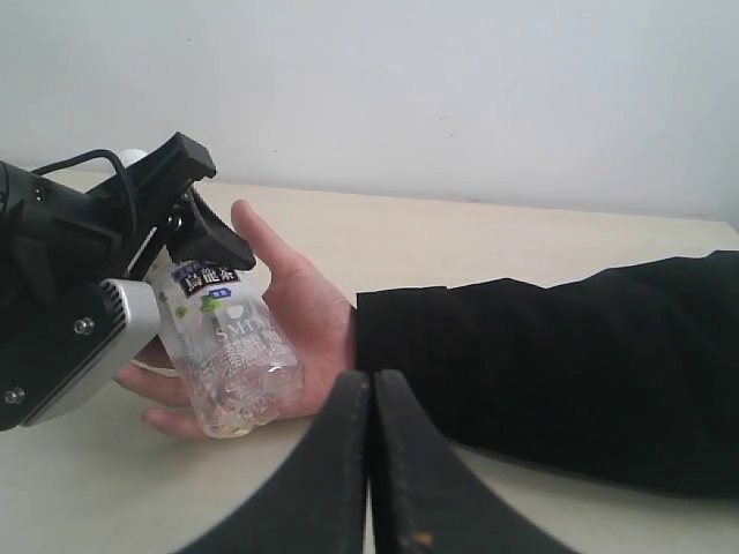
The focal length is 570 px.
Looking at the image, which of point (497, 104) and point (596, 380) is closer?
point (596, 380)

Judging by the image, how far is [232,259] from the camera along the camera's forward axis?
290 mm

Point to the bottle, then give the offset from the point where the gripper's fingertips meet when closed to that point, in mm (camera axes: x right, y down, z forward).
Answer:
(231, 346), offset (-62, 8, 135)

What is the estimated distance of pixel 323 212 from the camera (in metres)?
0.64

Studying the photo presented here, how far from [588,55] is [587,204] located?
0.18 meters

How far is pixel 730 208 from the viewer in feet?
2.31

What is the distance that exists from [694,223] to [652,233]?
7.3cm

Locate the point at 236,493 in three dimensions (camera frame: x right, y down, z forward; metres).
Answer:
(-0.076, 0.137, 0.329)

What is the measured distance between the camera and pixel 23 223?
0.21 metres

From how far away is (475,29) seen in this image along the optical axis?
1.963ft

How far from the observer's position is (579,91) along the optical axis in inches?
24.80

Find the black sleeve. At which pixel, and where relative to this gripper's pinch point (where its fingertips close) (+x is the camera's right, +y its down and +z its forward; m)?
[555, 358], offset (0.104, 0.025, 0.200)

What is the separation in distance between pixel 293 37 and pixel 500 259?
321 mm

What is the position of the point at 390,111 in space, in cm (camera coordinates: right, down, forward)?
(2.6, -16.3, 65.1)

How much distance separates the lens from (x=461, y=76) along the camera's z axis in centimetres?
62.6

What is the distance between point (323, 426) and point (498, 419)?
0.26 metres

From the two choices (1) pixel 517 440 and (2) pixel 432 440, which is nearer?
(2) pixel 432 440

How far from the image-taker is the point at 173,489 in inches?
12.93

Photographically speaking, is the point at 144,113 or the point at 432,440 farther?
the point at 144,113
